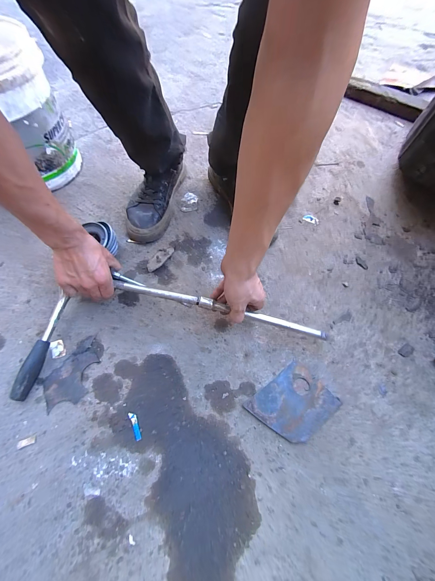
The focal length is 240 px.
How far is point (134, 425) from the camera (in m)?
0.393
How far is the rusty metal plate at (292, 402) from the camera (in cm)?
41.3
